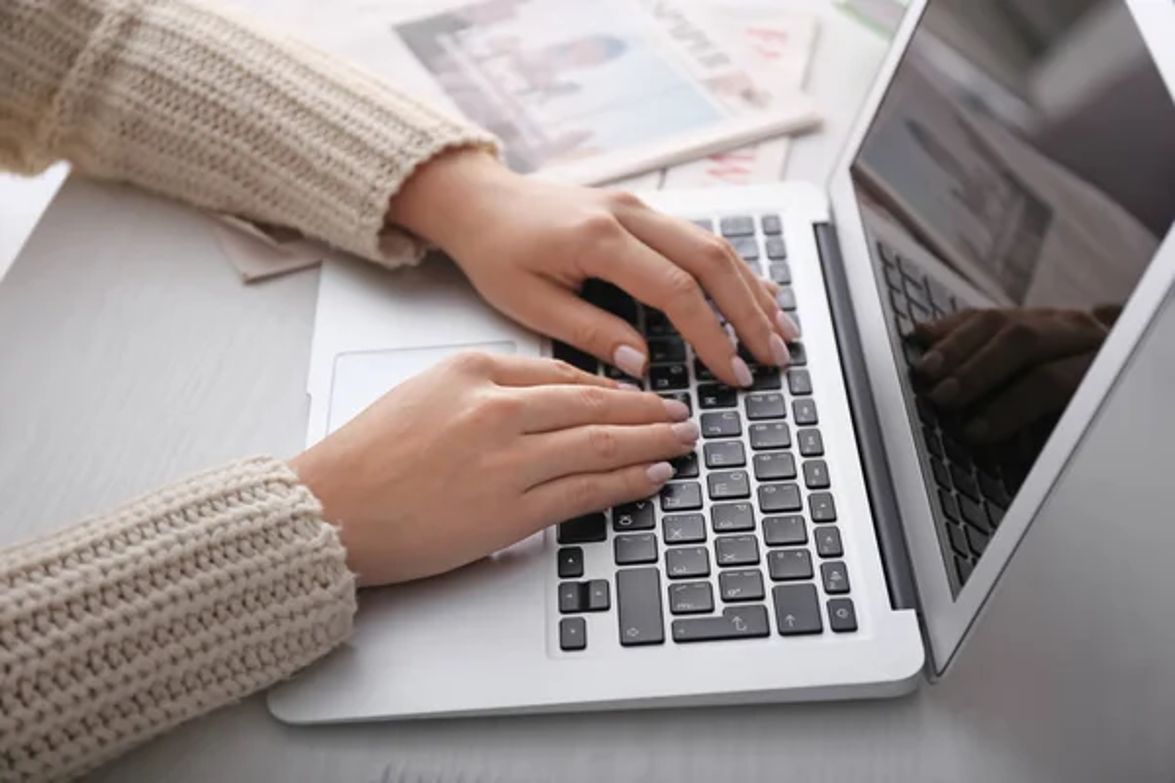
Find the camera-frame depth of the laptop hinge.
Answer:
0.785 m
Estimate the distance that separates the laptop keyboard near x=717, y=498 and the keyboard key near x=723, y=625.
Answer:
0.065 m
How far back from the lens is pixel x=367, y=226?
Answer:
0.848 m
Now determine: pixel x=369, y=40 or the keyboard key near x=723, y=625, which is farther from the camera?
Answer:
Pixel x=369, y=40
